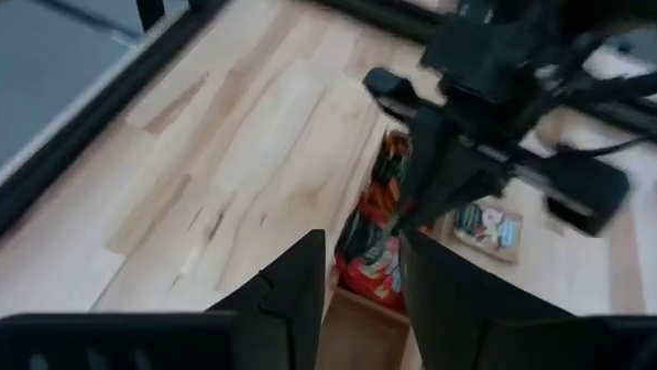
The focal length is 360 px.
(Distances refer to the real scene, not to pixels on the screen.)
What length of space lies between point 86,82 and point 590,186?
1.679m

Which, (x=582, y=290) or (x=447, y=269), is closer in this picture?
(x=447, y=269)

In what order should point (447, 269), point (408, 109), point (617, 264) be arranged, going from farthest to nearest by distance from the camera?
point (617, 264) → point (408, 109) → point (447, 269)

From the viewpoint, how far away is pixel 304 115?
409 mm

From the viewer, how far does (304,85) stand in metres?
0.432

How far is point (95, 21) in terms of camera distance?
1.566 metres

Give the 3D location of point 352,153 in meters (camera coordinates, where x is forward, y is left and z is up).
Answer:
(0.395, -0.027, 0.035)

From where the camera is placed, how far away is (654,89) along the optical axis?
0.447 m

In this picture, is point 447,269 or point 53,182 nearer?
point 447,269

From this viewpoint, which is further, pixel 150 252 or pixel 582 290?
pixel 582 290

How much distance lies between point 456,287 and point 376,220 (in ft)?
0.705

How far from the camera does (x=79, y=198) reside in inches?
12.34

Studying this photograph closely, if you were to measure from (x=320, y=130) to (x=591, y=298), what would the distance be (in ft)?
1.095

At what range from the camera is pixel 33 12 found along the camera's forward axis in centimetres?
152.4

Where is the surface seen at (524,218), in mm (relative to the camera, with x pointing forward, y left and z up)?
(394, -219, -37)

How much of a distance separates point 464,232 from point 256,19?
378 mm

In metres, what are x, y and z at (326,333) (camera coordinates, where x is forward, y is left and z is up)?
(0.290, 0.002, -0.120)

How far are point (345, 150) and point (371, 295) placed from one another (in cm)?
17.6

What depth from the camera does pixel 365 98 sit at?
1.447 feet

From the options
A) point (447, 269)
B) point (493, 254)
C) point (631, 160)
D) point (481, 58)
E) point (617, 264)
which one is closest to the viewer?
point (447, 269)

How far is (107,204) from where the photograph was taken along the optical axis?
1.036ft

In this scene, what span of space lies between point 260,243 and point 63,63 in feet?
5.172

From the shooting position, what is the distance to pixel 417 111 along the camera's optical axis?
0.812 feet
